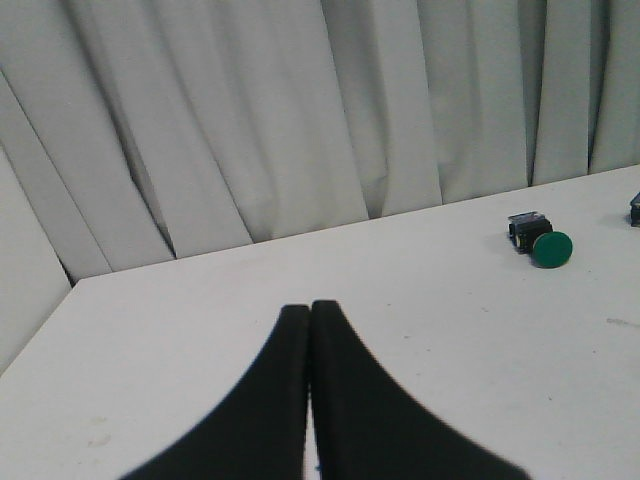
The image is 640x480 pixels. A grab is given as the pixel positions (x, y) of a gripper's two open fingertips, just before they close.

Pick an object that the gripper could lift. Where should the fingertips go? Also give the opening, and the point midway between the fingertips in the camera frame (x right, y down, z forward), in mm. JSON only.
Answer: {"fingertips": [[515, 259], [590, 259]], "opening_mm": 68, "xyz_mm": [236, 42, 503]}

